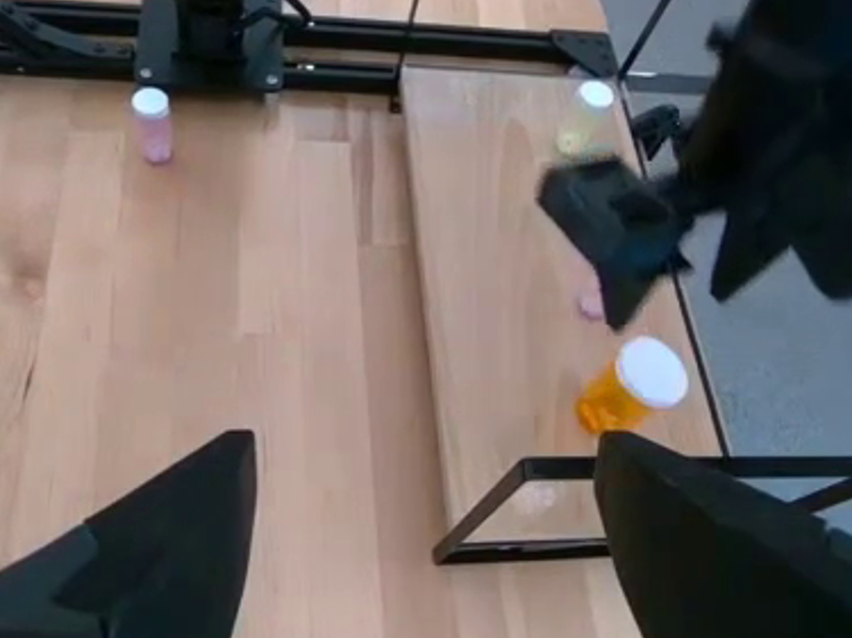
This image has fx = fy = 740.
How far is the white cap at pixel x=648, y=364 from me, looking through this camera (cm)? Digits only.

44.4

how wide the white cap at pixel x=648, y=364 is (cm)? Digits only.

4.6

